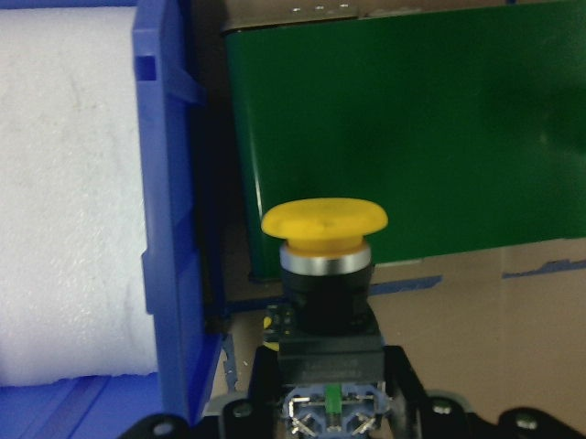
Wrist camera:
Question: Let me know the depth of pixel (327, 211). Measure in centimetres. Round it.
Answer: 15 centimetres

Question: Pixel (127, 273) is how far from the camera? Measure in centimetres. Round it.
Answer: 28 centimetres

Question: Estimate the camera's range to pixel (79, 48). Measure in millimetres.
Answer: 258 millimetres

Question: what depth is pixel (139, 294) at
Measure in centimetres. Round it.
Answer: 28 centimetres

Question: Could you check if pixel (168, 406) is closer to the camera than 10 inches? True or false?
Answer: true

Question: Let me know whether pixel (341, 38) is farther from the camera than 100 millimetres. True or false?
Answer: true

